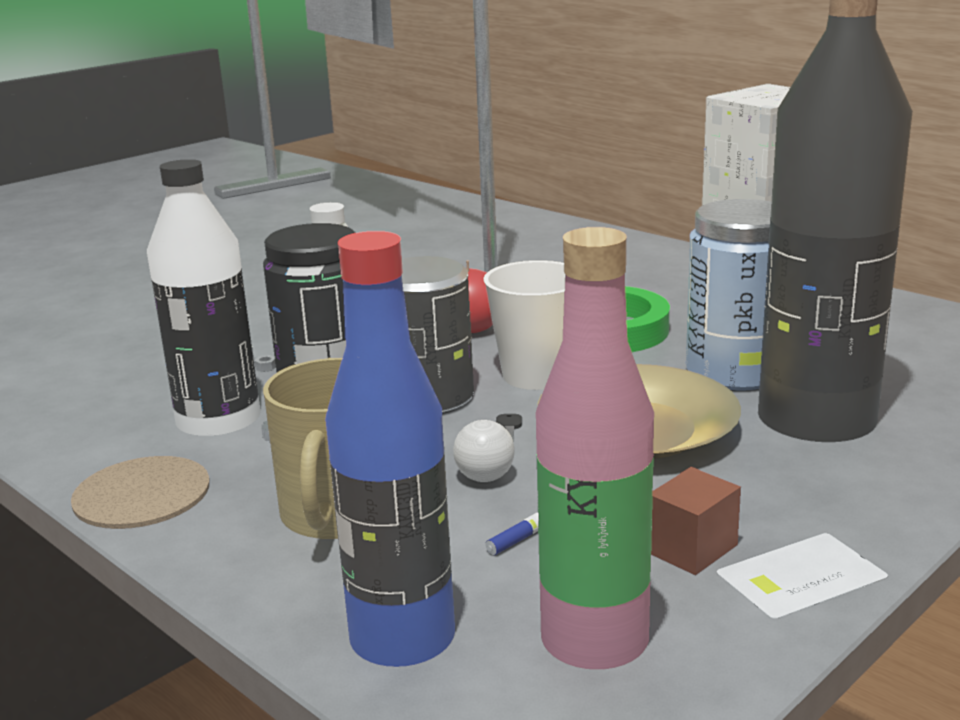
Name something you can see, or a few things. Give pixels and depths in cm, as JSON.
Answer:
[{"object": "coaster", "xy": [140, 492], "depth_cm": 78.5}, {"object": "jar", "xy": [305, 292], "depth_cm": 89.6}]

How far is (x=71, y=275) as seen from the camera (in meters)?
1.240

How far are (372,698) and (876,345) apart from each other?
44.0cm

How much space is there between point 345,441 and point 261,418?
13.81 inches

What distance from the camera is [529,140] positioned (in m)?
4.695

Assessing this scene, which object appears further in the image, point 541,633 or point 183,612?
point 183,612

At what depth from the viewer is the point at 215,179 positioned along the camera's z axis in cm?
160.8

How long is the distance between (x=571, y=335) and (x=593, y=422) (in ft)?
0.142

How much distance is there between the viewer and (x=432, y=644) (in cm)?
61.0

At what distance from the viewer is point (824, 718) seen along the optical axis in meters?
1.897

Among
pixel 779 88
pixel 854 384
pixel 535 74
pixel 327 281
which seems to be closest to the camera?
pixel 854 384

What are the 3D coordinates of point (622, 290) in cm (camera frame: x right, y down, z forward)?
(6.8, -3.3, 53.7)

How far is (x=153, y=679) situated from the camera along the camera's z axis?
2.054 m

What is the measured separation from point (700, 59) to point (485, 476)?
3.376 meters

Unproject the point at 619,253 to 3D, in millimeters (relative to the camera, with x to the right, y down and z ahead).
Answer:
(65, -50, 527)

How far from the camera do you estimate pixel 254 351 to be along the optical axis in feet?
3.348

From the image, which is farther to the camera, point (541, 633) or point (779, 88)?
point (779, 88)

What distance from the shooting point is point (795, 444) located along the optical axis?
32.23 inches
